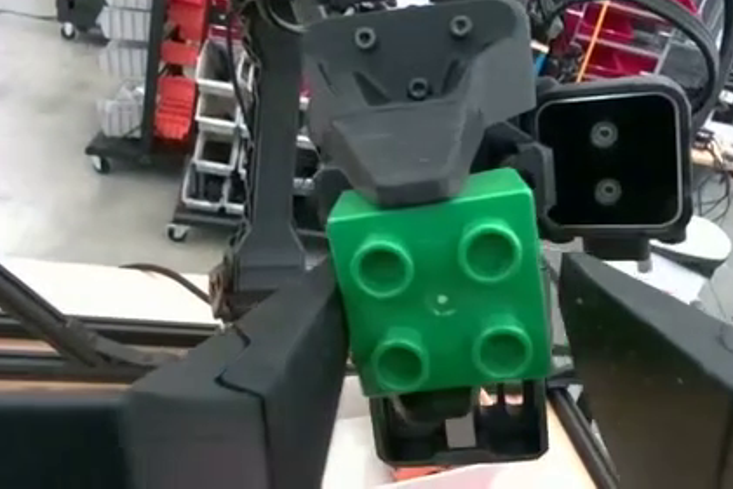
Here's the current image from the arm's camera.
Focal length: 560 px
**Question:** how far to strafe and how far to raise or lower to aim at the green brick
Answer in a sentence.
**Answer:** Shift 0.4 cm left and 1.2 cm up.

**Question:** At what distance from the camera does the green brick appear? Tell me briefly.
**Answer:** 9.0 cm or so.

